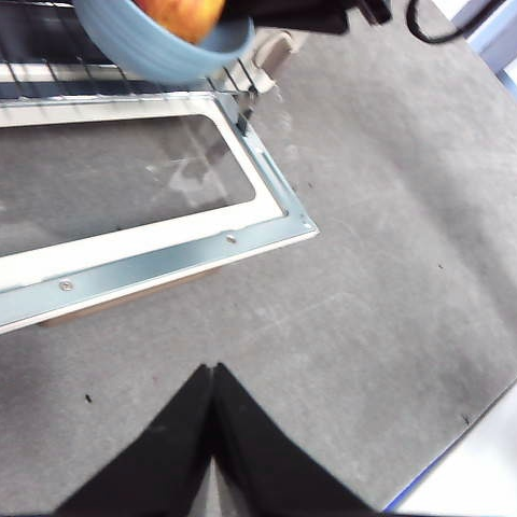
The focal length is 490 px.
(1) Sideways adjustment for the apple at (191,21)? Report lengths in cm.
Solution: 1.4 centimeters to the left.
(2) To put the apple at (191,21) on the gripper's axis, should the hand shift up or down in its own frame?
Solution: To aim directly at the apple at (191,21), the end effector must shift, in its own frame, up.
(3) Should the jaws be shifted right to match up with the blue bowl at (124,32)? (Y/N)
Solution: N
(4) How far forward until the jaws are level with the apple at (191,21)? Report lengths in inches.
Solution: 9.2 inches or so.
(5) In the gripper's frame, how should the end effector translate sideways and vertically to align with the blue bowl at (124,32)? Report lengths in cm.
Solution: Move the gripper 5.1 centimeters to the left and 9.4 centimeters up.
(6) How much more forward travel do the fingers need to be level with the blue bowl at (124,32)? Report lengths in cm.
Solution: 20.1 centimeters ahead.
